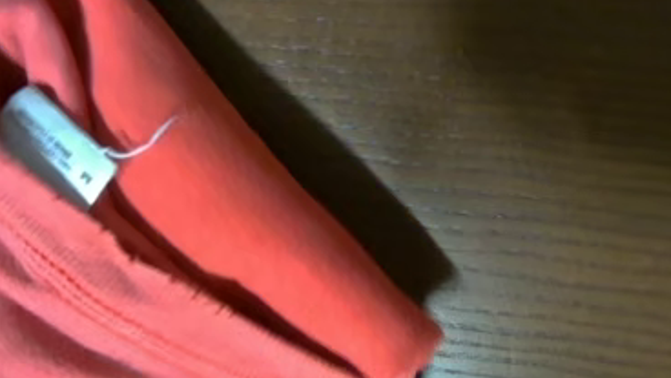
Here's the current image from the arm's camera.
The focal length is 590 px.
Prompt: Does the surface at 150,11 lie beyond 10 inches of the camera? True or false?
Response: False

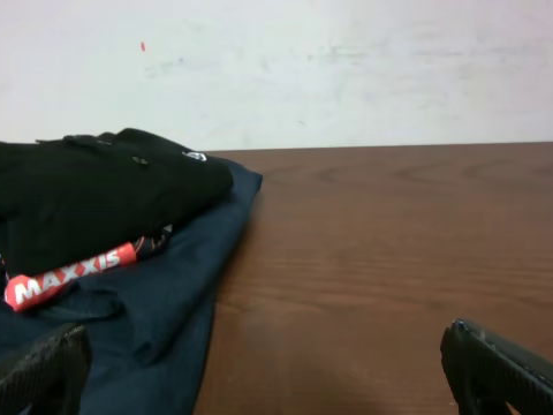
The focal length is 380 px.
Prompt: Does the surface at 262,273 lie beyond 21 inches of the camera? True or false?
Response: False

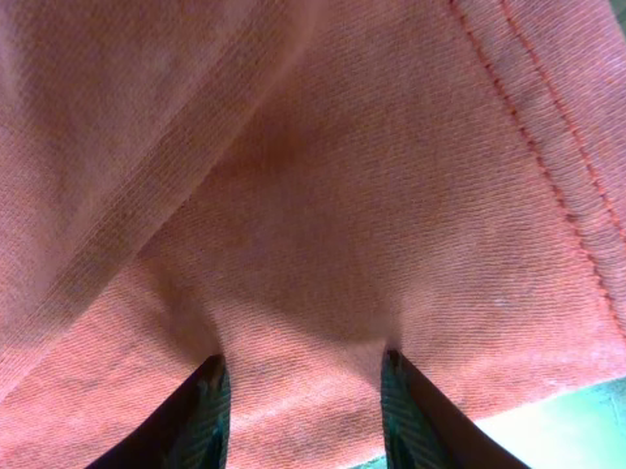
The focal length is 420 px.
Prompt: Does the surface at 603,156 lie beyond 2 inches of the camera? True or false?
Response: True

